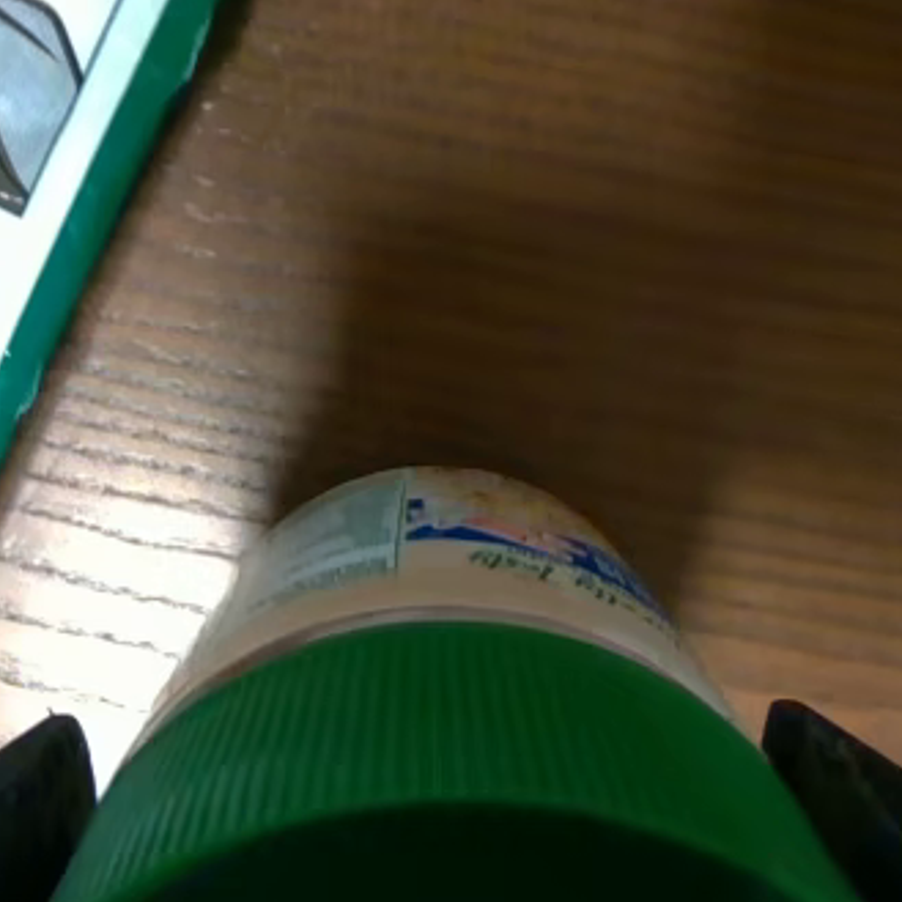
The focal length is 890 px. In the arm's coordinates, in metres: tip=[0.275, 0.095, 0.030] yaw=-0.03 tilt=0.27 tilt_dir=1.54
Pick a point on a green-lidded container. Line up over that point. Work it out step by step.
Green-lidded container: at (445, 774)
Going straight down, the gripper lands at: (409, 647)
Offset right in the image ≈ 0.002 m
Offset up in the image ≈ 0.020 m, ignoring height (the point only appears below the landing spot because of the viewpoint)
Image right, in the arm's axes = (cos(yaw), sin(yaw)) = (cos(-0.03), sin(-0.03)) = (1.000, -0.030)
Image up, in the arm's axes = (-sin(yaw), cos(yaw)) = (0.030, 1.000)
Move = offset right × image right + offset up × image up = 0.002 × (1.000, -0.030) + 0.020 × (0.030, 1.000) = (0.003, 0.020) m
New position = tip + move = (0.275, 0.095) + (0.003, 0.020) = (0.278, 0.115) m
Distance to move = √(0.003² + 0.020²) = 0.02022 m
Already lined up (within 0.02 m)? 0.02022 ≥ 0.02, so no
